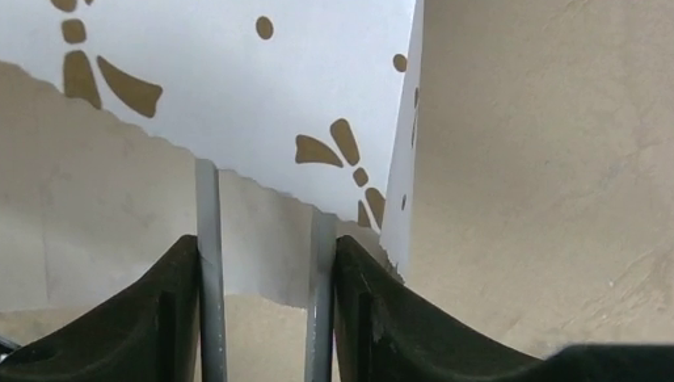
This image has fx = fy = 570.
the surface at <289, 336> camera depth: 337 mm
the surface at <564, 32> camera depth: 316 mm
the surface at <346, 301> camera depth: 116 mm
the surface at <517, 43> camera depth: 316 mm
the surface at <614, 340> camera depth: 348 mm
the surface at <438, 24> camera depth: 312 mm
